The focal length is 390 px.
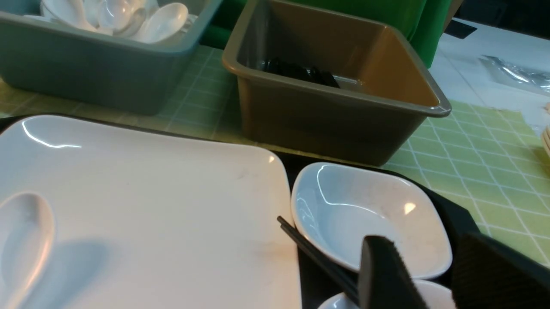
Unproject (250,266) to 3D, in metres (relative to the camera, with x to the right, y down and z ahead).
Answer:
(-0.023, 0.076, 0.282)

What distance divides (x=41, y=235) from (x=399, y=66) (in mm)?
442

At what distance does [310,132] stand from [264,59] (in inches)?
9.79

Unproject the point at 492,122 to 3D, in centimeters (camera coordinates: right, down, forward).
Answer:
(32.2, -6.0, 60.1)

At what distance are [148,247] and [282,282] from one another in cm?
9.9

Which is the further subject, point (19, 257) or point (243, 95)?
point (243, 95)

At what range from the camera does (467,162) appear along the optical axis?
1.588ft

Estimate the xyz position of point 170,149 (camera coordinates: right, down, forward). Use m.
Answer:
(-0.106, -0.012, 0.368)

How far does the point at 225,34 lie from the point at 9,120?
0.36 metres

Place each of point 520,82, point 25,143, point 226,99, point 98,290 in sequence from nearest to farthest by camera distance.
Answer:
1. point 98,290
2. point 25,143
3. point 226,99
4. point 520,82

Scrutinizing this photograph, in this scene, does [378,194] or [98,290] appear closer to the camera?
[98,290]

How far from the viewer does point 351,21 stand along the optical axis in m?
0.59

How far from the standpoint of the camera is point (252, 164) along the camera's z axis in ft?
1.21

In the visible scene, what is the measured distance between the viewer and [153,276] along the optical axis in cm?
26.1

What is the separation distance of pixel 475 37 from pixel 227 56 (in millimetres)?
936

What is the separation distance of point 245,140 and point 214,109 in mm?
70

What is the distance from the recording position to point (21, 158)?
0.31m

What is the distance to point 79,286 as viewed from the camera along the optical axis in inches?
9.63

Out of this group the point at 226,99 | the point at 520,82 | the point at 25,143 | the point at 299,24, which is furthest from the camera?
the point at 520,82

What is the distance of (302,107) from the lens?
1.251ft

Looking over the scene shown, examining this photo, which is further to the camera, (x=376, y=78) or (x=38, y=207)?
(x=376, y=78)

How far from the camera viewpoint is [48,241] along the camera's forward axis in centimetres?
26.3

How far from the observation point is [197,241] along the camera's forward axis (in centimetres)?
29.2
